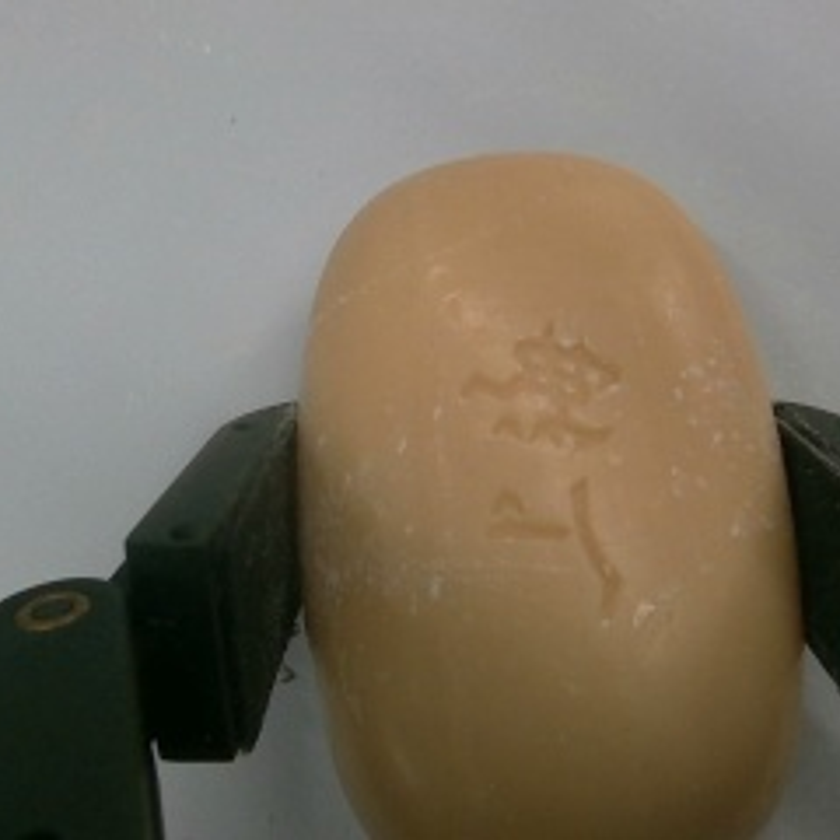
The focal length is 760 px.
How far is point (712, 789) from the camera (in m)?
0.07
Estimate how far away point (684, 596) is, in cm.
7.2
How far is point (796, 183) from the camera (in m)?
0.12
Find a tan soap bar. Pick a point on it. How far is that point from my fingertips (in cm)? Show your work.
Where the fingertips would meet: pixel (534, 463), depth ≈ 11.2 cm
Tan soap bar: pixel (551, 551), depth ≈ 7.2 cm
Forward = object depth − fingertip depth = 7.2 − 11.2 = -4.0 cm
Right of the fingertips ≈ -0.2 cm
Down from the fingertips ≈ 0.6 cm
Distance = √(forward² + right² + down²) = √((-4.0)² + (-0.2)² + 0.6²) = 4.0 cm
